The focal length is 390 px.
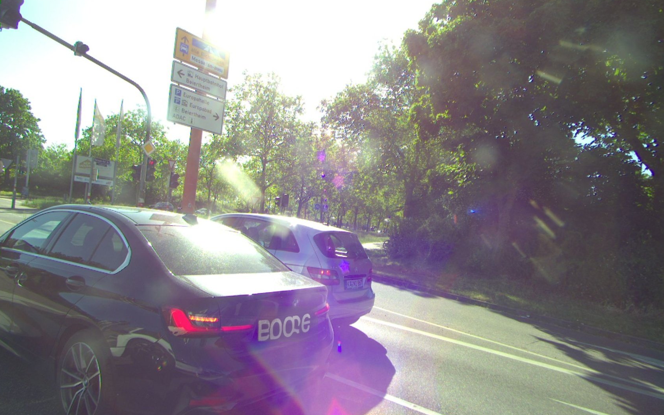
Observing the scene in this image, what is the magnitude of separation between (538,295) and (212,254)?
1171 centimetres

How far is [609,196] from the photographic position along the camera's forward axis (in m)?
15.0

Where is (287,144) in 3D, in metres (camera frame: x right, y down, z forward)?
(-3.76, -5.12, 33.16)

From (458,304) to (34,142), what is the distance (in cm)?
6763

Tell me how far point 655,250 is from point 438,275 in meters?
6.40

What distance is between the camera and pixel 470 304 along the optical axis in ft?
36.0

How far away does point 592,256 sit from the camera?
1220 centimetres

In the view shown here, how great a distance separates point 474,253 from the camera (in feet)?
49.8

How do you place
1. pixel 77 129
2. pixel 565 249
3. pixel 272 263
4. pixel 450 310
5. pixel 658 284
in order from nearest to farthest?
1. pixel 272 263
2. pixel 450 310
3. pixel 658 284
4. pixel 565 249
5. pixel 77 129

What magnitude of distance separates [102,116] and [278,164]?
17.0 meters

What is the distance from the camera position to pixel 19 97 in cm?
5471

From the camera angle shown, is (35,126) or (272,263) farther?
(35,126)

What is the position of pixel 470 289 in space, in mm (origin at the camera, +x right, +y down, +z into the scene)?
(4317, 2479, 12095)

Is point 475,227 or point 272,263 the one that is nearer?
point 272,263

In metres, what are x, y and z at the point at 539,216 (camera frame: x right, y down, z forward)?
(8.91, 0.38, 16.84)

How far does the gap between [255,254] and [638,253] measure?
1290cm

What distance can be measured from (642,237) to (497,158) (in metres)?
7.29

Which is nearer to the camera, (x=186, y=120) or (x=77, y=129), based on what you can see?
(x=186, y=120)

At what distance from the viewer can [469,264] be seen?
14384 millimetres

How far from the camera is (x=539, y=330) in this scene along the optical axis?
8.38 m

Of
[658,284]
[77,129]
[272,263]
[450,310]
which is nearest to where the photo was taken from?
[272,263]

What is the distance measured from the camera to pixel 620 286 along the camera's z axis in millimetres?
10773

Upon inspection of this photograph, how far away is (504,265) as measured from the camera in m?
14.2
